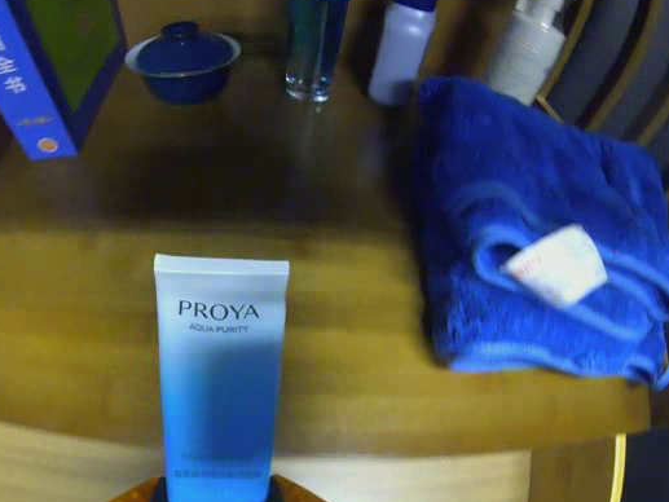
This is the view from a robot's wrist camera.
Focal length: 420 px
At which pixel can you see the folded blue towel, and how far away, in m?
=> (536,224), 0.174 m
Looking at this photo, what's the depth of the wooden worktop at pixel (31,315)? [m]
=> 0.176
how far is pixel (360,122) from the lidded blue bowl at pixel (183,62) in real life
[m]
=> 0.133
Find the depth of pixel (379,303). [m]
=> 0.219
